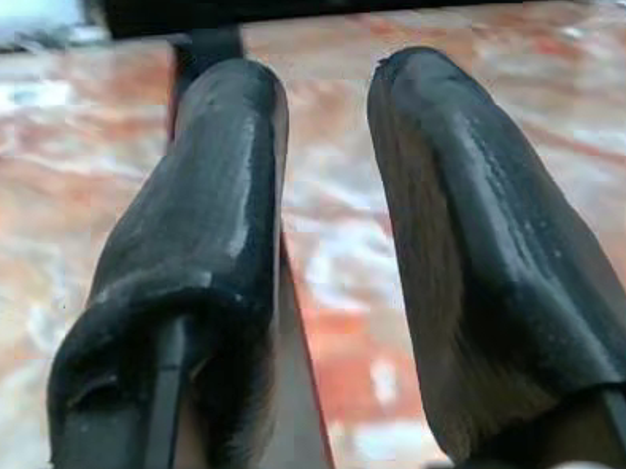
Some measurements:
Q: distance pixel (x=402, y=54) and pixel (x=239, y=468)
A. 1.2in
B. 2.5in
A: B
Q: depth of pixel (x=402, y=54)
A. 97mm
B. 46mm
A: A
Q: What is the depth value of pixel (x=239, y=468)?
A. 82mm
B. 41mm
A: A
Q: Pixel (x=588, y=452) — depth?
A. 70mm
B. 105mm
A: A
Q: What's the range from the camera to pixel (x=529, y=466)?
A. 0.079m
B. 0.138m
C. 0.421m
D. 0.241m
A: A
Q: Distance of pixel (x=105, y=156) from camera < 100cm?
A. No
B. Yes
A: B
